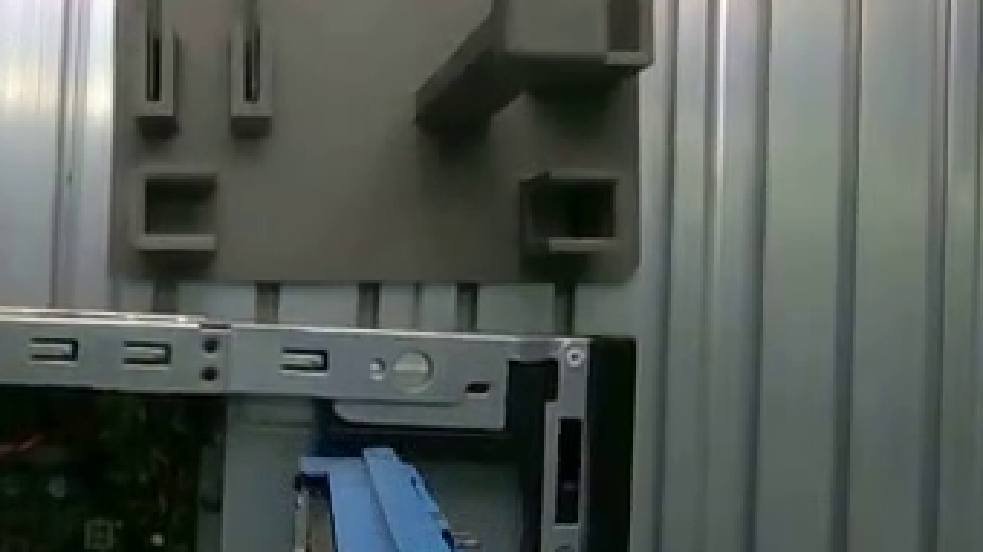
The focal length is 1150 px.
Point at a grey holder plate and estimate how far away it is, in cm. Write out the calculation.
Pixel: (385, 88)
Opposite edges: (120, 5), (649, 8)
Apparent span = √((649 − 120)² + (8 − 5)²) = 529 px
Actual span ≈ 20.1 cm
Distance from the camera = focal length × actual span / apparent span = 1150 × 20.1 / 529 = 43.7 cm
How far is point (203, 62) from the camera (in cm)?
44.1
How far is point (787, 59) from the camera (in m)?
0.475
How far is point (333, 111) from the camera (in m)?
0.446
